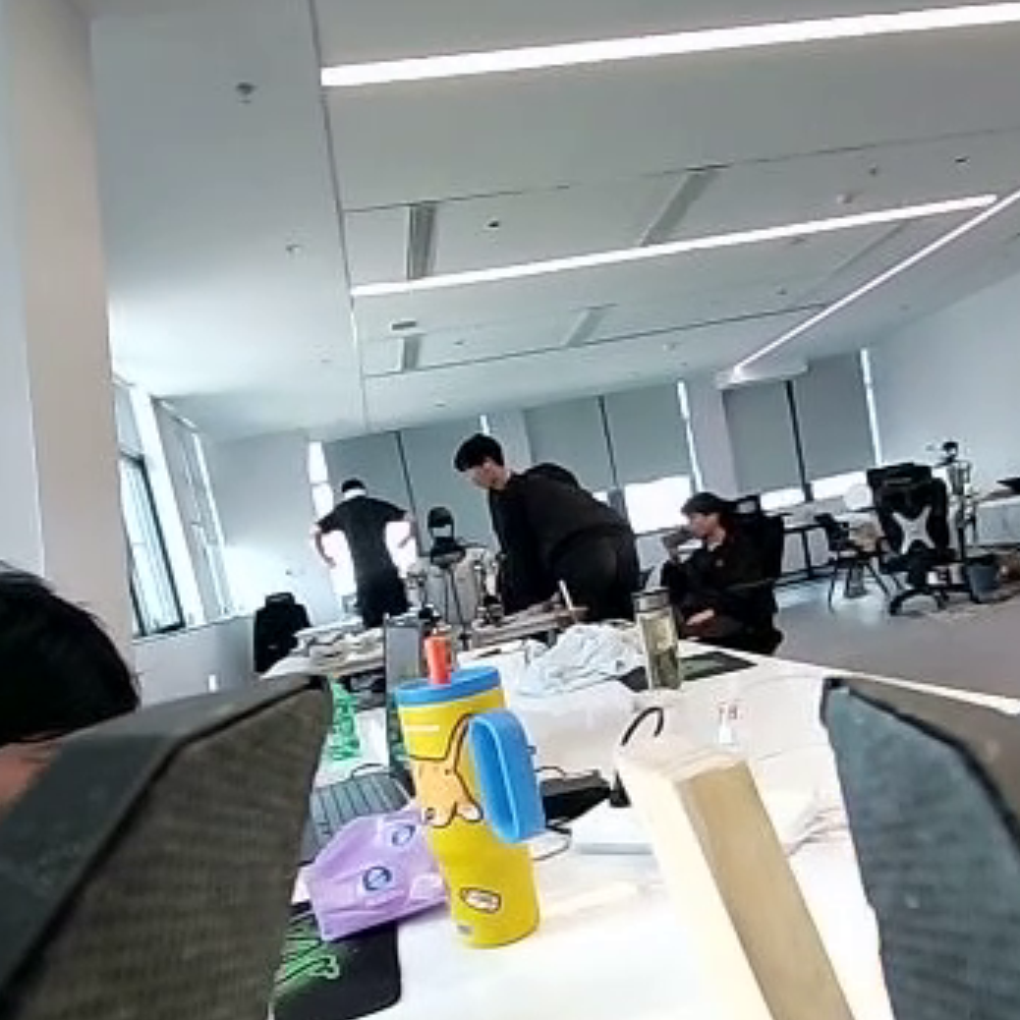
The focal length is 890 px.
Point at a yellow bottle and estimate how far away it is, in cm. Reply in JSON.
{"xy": [476, 785], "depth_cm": 66.0}
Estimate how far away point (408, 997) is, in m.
0.62
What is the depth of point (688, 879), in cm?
19.4
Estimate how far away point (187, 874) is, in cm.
7.2
